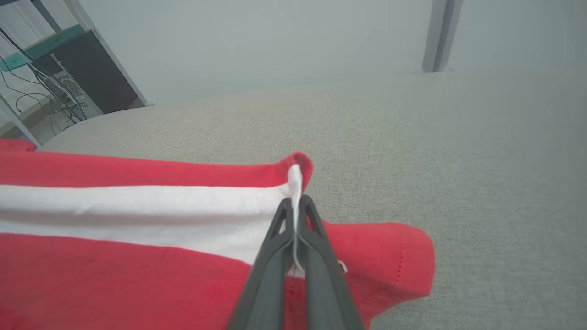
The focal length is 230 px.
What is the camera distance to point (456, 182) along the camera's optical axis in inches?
7.96

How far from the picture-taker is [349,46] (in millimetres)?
596

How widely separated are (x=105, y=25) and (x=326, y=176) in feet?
2.85

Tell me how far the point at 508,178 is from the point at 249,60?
2.225 ft

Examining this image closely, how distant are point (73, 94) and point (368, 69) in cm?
150.7

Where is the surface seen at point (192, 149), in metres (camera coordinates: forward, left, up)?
(0.310, 0.138, 0.047)

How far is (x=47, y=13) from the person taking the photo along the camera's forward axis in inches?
46.41

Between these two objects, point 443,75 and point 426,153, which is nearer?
point 426,153

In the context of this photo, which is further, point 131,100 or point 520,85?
point 131,100

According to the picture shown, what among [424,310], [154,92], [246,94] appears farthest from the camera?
[154,92]

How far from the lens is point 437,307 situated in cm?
14.7

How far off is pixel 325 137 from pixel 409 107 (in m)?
0.12

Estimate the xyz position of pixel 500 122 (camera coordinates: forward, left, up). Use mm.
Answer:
(246, -233, 69)

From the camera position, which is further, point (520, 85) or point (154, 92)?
point (154, 92)

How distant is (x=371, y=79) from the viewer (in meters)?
0.37

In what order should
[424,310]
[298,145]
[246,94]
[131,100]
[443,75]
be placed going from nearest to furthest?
1. [424,310]
2. [298,145]
3. [443,75]
4. [246,94]
5. [131,100]

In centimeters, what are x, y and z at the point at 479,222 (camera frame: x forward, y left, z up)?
(17.5, -14.7, -3.1)

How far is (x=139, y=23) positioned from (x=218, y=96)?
17.94 inches

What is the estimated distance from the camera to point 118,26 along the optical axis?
0.65 m

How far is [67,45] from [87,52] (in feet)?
0.46

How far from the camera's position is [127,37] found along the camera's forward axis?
0.67 m

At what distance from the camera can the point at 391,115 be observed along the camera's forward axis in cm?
28.4

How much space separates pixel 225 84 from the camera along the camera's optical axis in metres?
0.74
